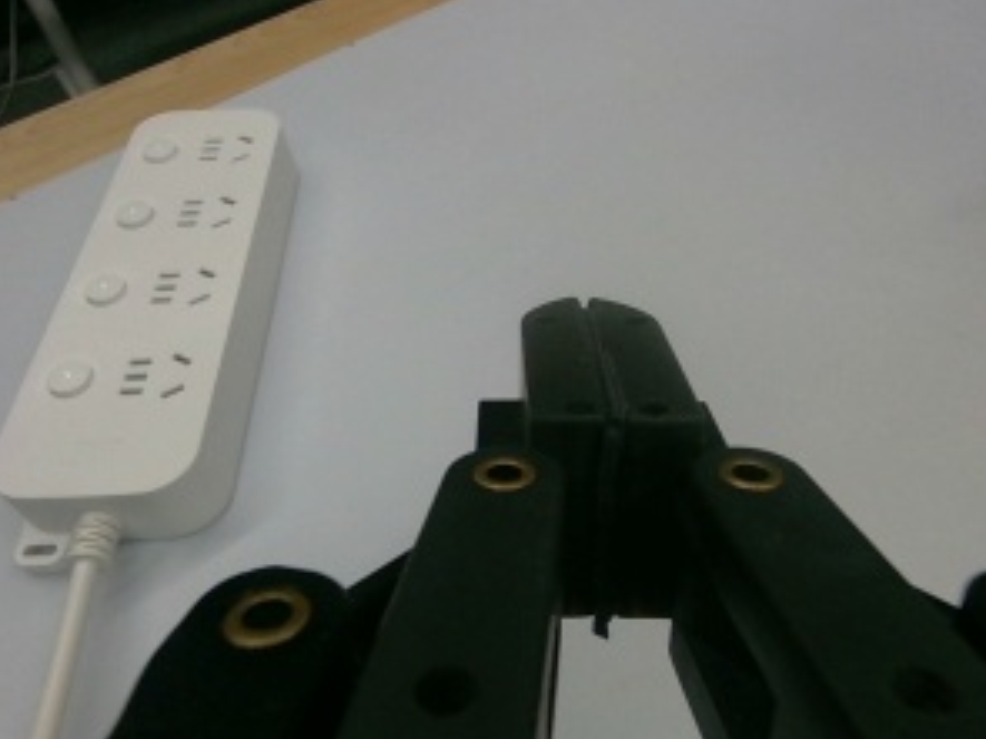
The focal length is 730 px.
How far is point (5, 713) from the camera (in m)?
0.21
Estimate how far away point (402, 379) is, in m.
0.29
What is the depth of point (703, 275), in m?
0.32
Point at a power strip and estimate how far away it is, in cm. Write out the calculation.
Location: (145, 319)
Edge pixels: (67, 283), (255, 363)
Size in the image = √((255 - 67)² + (363 - 283)²) = 204 px
Physical size ≈ 7.8 cm
Distance = focal length · physical size / size in the image = 730 · 7.8 / 204 = 27.9 cm
